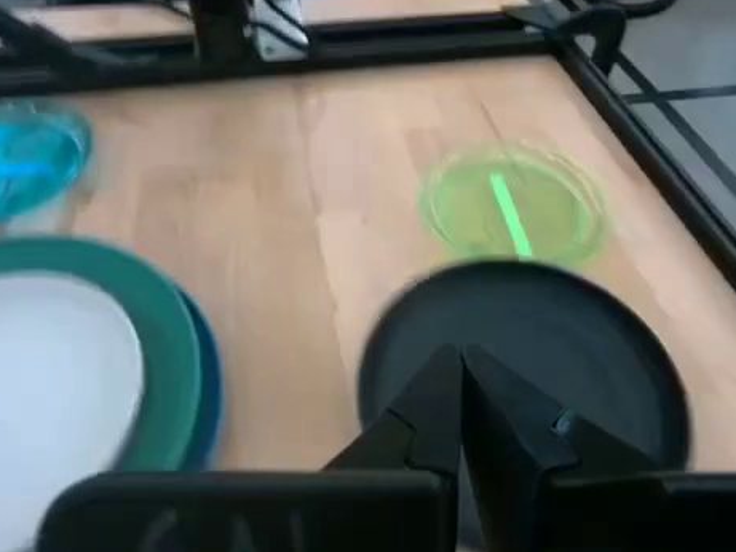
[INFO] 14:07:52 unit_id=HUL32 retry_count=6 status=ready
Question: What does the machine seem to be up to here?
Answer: It seems to be picking up or sorting plates with a gripper.

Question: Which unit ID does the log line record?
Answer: The log line records the unit ID HUL32.

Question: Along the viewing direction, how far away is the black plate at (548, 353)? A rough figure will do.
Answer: 33 centimetres

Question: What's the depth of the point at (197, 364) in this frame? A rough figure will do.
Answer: 29 centimetres

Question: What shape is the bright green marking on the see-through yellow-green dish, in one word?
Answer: Stripe

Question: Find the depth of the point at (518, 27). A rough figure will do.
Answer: 59 centimetres

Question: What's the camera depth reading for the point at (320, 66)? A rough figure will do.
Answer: 55 centimetres

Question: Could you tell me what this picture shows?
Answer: A black gripper reaches over a wooden tabletop holding a black plate, a stack of white, green and blue plates, and two see-through coloured dishes.

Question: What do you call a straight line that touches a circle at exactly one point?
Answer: A tangent

